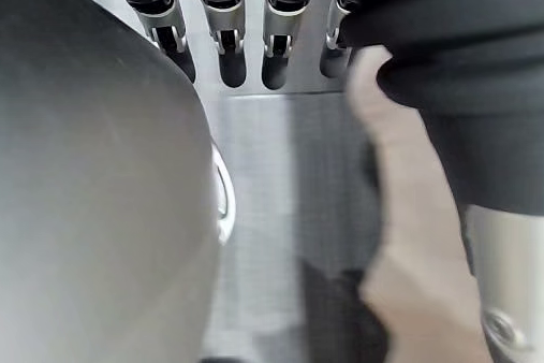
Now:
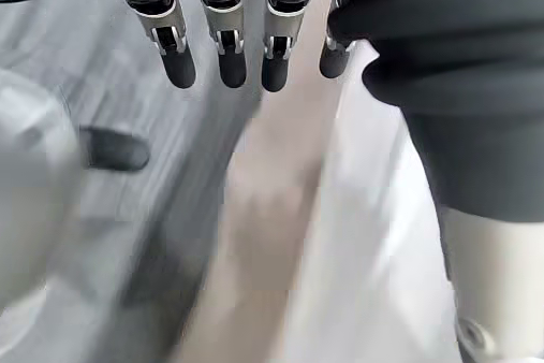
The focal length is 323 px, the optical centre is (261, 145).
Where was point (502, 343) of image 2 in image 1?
on the gripper
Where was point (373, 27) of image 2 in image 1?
on the gripper
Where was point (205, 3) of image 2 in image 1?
on the gripper
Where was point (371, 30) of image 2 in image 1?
on the gripper
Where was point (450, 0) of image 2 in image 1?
on the gripper
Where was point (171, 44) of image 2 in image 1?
on the gripper
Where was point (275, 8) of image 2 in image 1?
on the gripper
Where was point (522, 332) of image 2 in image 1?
on the gripper
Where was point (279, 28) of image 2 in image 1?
on the gripper
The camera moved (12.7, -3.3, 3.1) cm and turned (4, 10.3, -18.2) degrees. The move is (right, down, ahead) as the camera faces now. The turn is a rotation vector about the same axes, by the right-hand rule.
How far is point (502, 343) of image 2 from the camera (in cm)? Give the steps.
In image 1: it moves with the camera, so can't triangulate
Estimated depth ≈ 7.5 cm
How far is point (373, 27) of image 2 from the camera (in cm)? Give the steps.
In image 1: it moves with the camera, so can't triangulate
Estimated depth ≈ 6.0 cm
